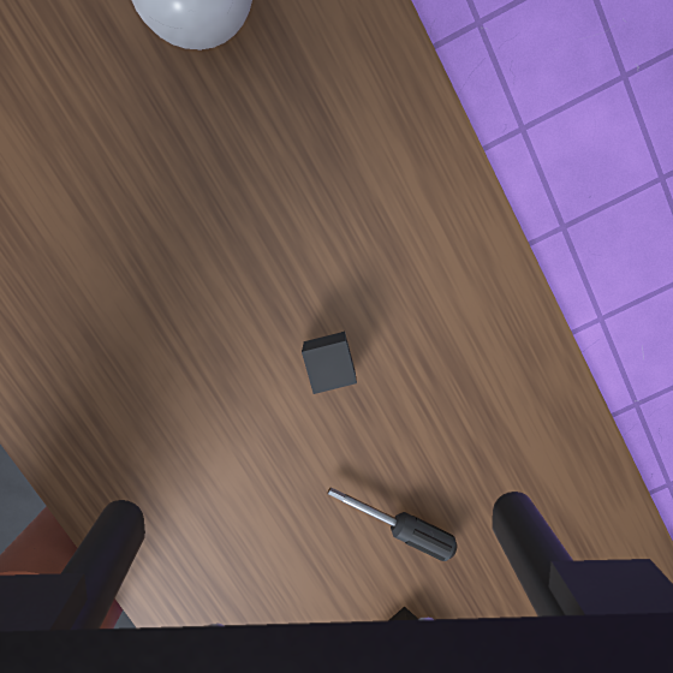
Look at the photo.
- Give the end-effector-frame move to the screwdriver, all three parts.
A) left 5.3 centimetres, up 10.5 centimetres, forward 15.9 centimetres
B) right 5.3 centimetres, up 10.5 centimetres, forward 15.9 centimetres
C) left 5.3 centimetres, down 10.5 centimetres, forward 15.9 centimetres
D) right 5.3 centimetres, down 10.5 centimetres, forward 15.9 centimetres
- D)
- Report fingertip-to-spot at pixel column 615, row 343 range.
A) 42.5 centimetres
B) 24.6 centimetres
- B)
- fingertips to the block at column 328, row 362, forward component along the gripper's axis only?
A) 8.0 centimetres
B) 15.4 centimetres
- B)
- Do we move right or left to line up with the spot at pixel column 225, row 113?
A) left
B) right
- A)
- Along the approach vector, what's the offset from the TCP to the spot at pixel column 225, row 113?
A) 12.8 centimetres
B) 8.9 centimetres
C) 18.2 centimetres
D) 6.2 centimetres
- C)
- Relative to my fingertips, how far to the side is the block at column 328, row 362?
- Right 0.6 centimetres.
